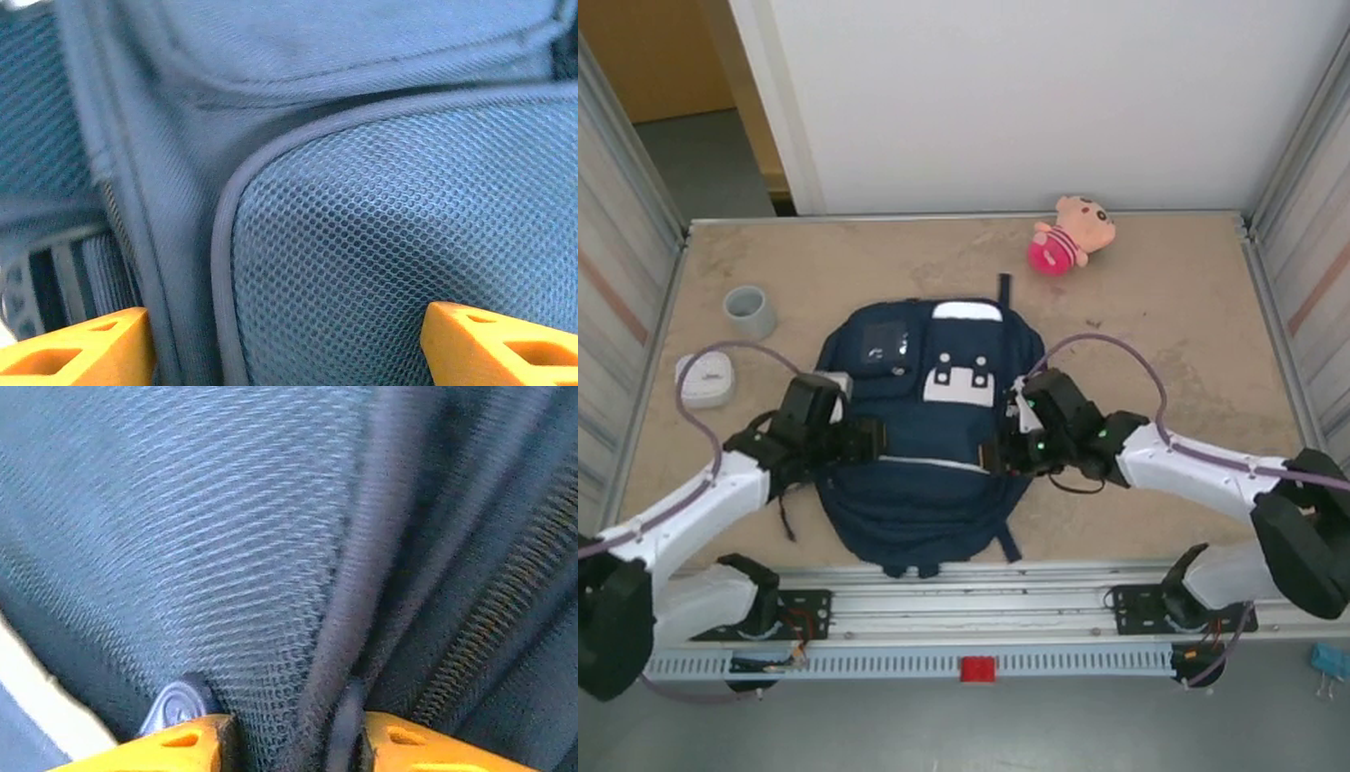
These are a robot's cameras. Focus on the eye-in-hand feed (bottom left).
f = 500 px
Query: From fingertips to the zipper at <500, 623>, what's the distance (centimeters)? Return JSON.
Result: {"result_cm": 4.4}
